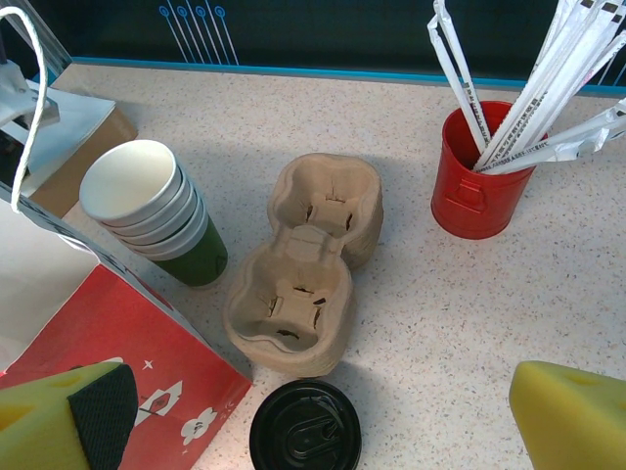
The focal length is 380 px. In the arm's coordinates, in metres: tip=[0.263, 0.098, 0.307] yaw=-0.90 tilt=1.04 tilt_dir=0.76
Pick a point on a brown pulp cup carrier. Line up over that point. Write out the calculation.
Brown pulp cup carrier: at (290, 304)
Going straight down, the gripper lands at: (369, 455)
Gap right in the image ≈ -0.063 m
Gap up in the image ≈ 0.124 m
Image right, in the arm's axes = (cos(yaw), sin(yaw)) = (cos(-0.90), sin(-0.90)) = (0.622, -0.783)
Image up, in the arm's axes = (-sin(yaw), cos(yaw)) = (0.783, 0.622)
Move = gap right · image right + gap up · image up = -0.063 · (0.622, -0.783) + 0.124 · (0.783, 0.622) = (0.058, 0.126) m
Target = tip + move = (0.263, 0.098) + (0.058, 0.126) = (0.321, 0.224) m
Distance to move = √(0.058² + 0.126²) = 0.139 m
Lined up before moving (within 0.02 m)? 0.139 ≥ 0.02, so no
